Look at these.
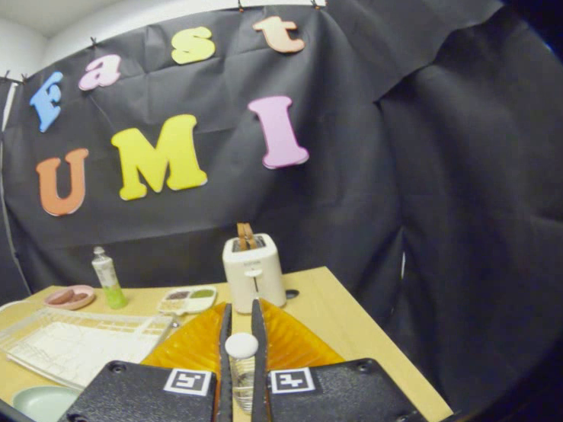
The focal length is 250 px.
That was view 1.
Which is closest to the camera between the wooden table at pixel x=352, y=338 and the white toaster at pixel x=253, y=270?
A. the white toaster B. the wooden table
B. the wooden table
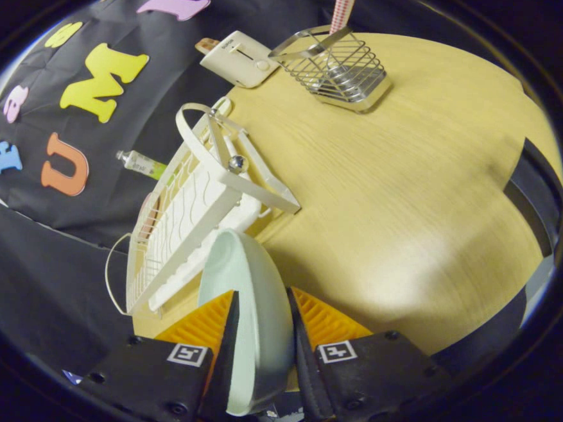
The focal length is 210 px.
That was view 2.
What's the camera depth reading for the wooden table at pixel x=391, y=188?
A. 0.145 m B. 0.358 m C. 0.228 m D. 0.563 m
A. 0.145 m
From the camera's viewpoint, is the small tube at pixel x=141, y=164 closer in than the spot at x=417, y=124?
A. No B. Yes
A. No
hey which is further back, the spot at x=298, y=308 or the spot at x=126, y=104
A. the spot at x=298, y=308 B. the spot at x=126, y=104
B. the spot at x=126, y=104
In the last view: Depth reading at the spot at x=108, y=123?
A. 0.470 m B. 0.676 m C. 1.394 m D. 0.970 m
A. 0.470 m
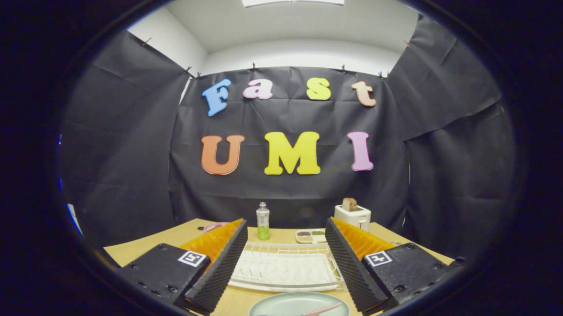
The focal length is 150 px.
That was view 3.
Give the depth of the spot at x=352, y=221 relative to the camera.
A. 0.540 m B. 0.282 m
A. 0.540 m
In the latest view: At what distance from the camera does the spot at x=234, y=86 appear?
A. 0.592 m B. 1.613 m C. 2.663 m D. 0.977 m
D. 0.977 m
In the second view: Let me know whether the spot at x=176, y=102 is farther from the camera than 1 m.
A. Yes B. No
B. No
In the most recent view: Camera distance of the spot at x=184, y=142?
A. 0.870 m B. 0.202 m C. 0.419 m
A. 0.870 m
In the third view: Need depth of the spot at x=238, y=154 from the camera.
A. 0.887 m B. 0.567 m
A. 0.887 m
